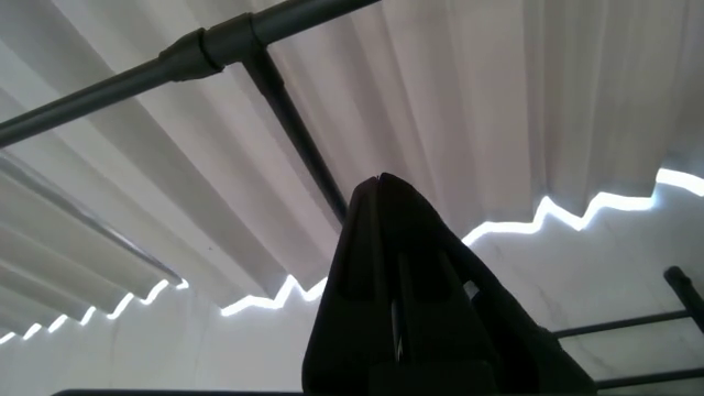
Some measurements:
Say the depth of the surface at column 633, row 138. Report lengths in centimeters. approximately 105.7 cm
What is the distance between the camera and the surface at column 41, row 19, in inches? approximately 28.3 in
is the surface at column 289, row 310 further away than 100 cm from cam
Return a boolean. true
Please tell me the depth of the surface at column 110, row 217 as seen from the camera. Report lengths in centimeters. approximately 118.7 cm
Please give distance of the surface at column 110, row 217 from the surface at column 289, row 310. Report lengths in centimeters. approximately 71.1 cm
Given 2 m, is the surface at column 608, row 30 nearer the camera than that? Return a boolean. true
